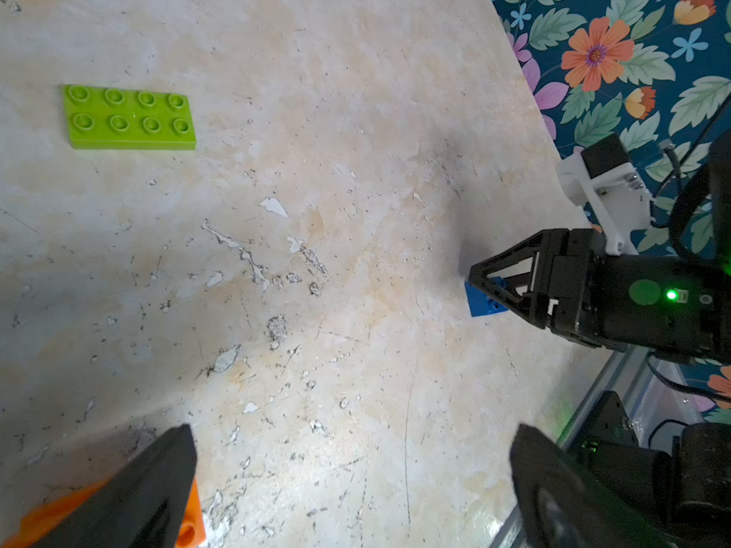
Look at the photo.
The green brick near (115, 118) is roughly 3.4 cm across.
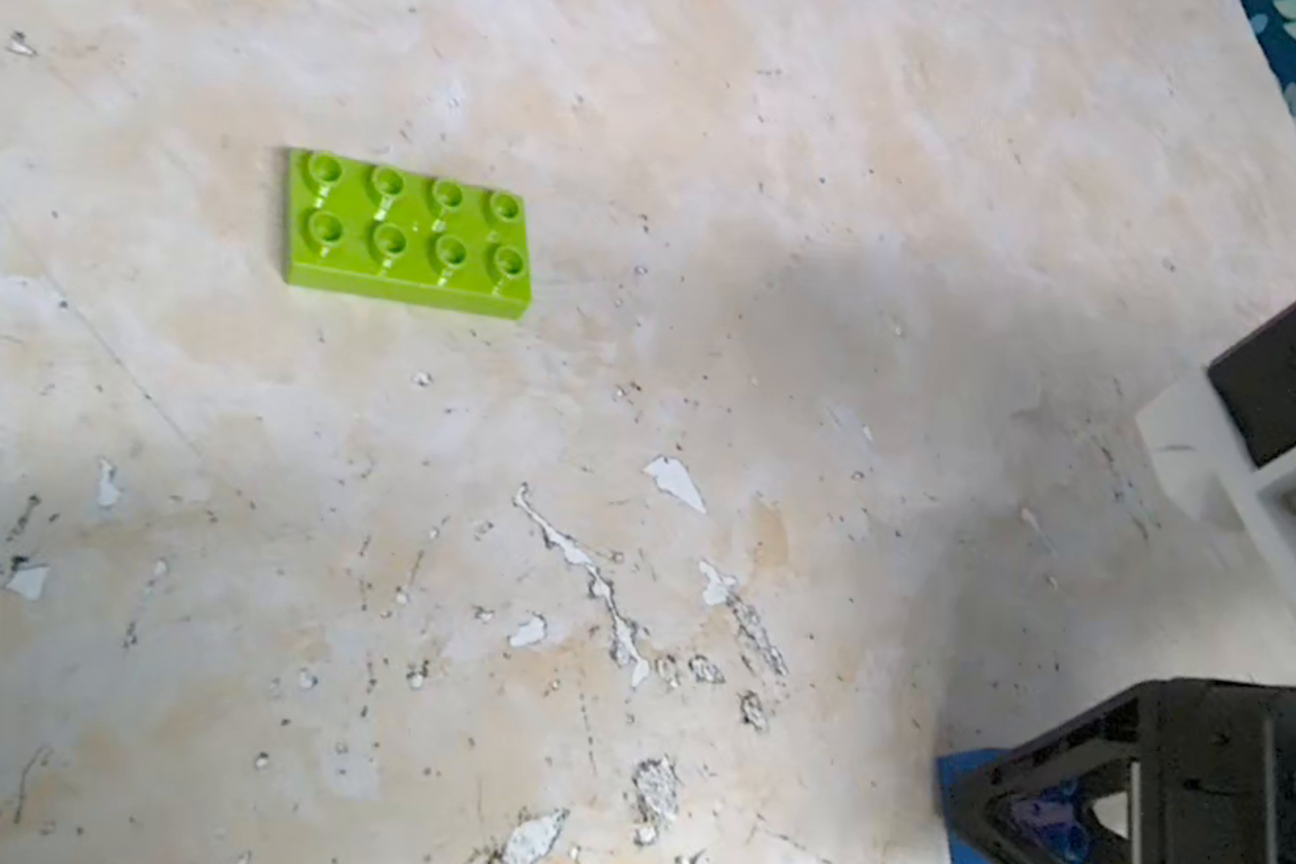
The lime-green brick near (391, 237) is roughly 3.3 cm across.
